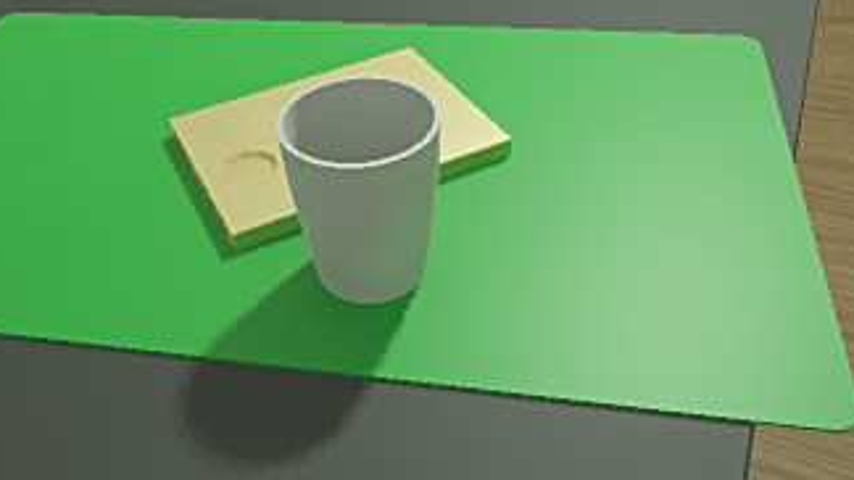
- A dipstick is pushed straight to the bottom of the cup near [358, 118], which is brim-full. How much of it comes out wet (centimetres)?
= 8.9
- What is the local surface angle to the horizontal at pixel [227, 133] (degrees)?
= 0
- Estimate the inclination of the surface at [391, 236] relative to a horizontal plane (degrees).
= 84
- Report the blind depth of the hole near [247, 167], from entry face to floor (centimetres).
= 0.4
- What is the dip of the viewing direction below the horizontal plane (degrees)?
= 41
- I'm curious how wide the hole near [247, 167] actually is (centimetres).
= 3.8
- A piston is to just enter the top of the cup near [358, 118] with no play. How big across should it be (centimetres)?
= 7.5
